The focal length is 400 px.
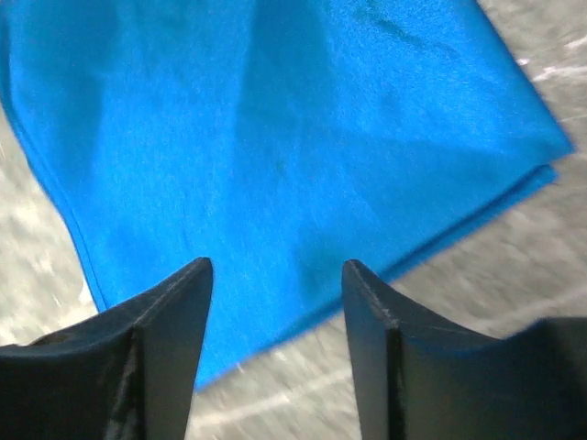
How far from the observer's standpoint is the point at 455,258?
205mm

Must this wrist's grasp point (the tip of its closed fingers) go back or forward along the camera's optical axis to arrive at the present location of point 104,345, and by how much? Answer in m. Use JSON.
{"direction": "back", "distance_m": 0.078}

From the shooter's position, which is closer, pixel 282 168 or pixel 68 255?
pixel 282 168

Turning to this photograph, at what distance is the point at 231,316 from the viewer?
0.705 feet

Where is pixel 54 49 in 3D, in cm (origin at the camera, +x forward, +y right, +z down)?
(22.4, -13.6, -9.7)

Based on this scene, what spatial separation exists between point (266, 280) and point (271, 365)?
48mm

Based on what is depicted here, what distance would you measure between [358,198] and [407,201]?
0.97 inches

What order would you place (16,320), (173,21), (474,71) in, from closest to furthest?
(474,71) → (173,21) → (16,320)

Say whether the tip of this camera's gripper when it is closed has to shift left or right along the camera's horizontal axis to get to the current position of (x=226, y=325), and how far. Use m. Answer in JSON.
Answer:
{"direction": "left", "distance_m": 0.030}

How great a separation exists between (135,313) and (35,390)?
1.76 inches

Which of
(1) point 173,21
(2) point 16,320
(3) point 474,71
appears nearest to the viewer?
(3) point 474,71

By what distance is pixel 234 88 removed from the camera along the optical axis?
0.702ft

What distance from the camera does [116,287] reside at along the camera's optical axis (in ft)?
0.724

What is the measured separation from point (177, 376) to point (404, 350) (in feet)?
0.216

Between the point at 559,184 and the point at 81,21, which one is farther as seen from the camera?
the point at 81,21

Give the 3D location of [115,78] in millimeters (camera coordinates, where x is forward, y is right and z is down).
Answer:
(223, -101, -80)

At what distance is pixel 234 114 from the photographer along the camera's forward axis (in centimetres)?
21.5

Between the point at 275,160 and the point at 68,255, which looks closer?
the point at 275,160

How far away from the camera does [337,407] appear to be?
0.703ft

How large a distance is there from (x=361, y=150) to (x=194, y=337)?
12.7 centimetres

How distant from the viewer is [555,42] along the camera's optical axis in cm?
19.7

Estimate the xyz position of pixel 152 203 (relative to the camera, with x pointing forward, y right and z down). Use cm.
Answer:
(22.0, -7.8, -0.9)

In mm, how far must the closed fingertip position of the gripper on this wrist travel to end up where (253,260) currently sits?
66

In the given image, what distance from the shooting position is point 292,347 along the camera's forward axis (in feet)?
0.712

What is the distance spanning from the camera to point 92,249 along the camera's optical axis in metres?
0.226

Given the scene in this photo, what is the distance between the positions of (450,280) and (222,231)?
0.403 feet

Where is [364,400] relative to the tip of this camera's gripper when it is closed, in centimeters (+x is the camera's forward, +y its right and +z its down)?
(-4.1, 2.5, 3.1)
